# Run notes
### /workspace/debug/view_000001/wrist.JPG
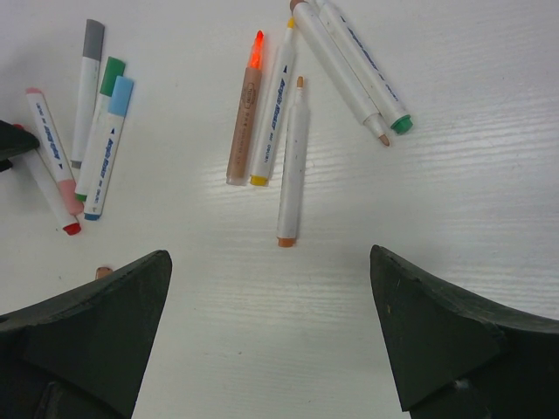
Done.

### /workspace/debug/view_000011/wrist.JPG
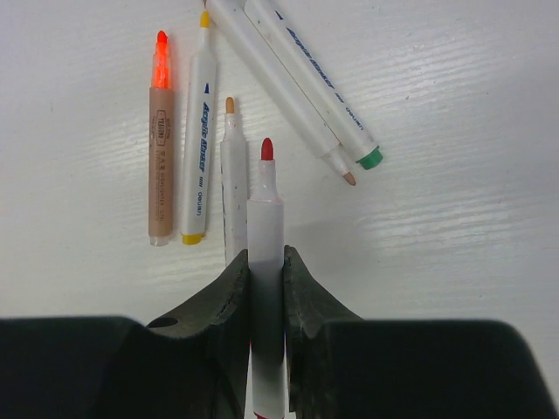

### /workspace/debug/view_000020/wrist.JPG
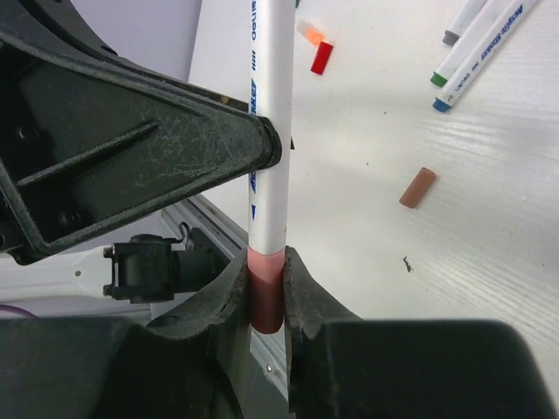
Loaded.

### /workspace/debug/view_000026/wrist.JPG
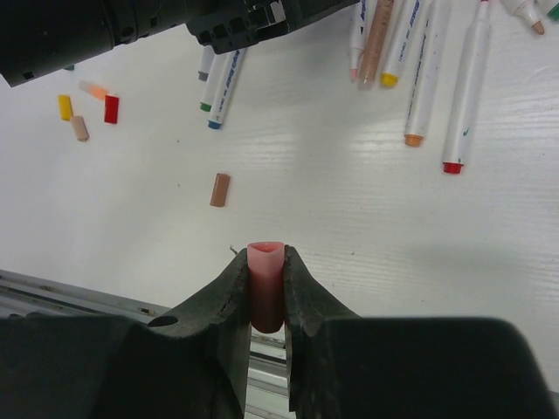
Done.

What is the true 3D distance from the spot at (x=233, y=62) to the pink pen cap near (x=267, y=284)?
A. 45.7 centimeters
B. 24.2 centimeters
B.
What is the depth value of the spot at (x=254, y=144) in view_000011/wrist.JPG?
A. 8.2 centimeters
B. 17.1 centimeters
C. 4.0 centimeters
B.
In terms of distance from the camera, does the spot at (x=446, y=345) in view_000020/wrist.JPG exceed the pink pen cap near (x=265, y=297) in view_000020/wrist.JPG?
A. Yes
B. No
B.
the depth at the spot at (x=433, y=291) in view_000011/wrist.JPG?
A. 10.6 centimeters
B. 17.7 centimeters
B.
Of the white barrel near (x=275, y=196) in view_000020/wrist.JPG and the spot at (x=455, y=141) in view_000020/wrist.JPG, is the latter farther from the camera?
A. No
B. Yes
B.
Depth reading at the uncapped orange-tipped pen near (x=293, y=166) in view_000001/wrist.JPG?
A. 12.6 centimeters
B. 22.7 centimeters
B.
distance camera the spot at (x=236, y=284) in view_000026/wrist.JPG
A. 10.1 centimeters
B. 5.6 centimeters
A.
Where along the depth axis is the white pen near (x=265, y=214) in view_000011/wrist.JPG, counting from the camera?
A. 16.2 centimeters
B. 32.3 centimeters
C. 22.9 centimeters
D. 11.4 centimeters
D.
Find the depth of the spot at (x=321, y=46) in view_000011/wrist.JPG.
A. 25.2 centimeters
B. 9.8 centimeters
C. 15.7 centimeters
C.
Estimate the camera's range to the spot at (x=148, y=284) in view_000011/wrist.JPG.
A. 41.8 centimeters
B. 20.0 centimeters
B.
